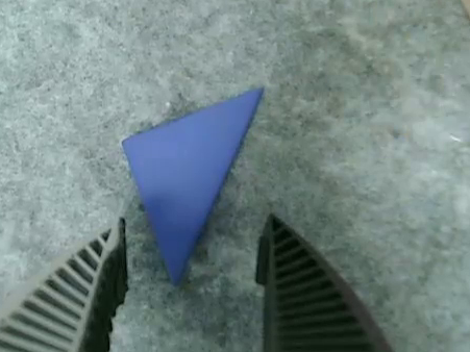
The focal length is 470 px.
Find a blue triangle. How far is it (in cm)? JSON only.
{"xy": [188, 169], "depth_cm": 12.4}
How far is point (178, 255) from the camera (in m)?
0.124
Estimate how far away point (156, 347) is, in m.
0.130
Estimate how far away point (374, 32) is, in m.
0.136
